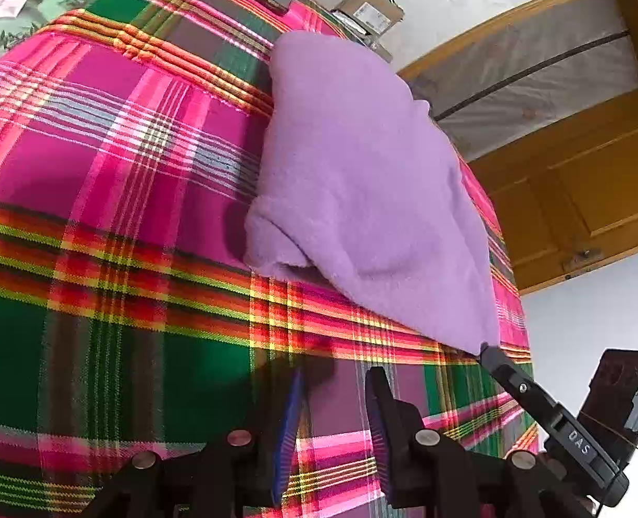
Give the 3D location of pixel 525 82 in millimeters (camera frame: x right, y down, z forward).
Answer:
(1131, -1036, 1314)

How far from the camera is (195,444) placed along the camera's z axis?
0.10m

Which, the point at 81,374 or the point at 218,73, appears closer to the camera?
the point at 81,374

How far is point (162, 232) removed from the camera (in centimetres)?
12.6

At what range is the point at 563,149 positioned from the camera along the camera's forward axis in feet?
4.25

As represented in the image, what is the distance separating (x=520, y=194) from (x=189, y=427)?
1755 millimetres

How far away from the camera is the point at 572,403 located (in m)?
0.89

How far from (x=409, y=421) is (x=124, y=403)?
0.10m

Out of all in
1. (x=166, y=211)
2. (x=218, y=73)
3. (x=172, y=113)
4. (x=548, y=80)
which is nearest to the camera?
(x=166, y=211)

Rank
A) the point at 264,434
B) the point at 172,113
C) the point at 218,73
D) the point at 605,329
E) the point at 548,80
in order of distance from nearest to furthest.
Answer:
1. the point at 264,434
2. the point at 172,113
3. the point at 218,73
4. the point at 605,329
5. the point at 548,80

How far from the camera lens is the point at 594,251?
923mm

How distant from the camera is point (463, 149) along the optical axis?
1820 millimetres

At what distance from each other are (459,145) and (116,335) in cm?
209.5

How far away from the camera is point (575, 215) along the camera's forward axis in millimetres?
1073

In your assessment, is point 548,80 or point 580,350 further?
point 548,80

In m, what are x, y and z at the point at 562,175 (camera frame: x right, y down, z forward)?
(1.222, -0.469, 1.237)

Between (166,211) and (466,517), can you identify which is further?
(166,211)

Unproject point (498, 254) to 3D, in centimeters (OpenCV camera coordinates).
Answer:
(36.6, -1.8, 58.0)

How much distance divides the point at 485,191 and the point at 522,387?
170.0 centimetres

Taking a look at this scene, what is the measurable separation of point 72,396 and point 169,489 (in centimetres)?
5.3

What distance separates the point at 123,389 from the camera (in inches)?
3.60

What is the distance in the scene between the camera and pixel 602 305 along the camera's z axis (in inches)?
35.14

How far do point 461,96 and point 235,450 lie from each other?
6.304ft
